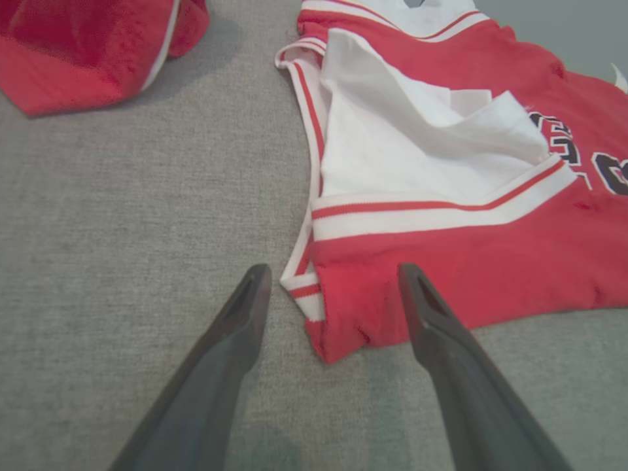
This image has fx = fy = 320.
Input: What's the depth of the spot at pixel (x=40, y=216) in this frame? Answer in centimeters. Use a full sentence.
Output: Looking through the camera, the spot at pixel (x=40, y=216) is about 12.1 centimeters away.
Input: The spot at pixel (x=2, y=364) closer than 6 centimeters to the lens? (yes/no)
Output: No.
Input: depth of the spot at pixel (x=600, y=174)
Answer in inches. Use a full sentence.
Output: In camera coordinates, the spot at pixel (x=600, y=174) has a depth of 7.8 inches.
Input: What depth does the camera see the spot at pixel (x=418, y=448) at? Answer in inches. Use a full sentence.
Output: From the lens, the spot at pixel (x=418, y=448) is about 4.3 inches away.
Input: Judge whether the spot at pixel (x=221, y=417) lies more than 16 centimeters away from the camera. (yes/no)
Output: No.
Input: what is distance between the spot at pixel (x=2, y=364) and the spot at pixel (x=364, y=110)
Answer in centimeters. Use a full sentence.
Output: A straight line from the spot at pixel (x=2, y=364) to the spot at pixel (x=364, y=110) would be 16.9 centimeters long.
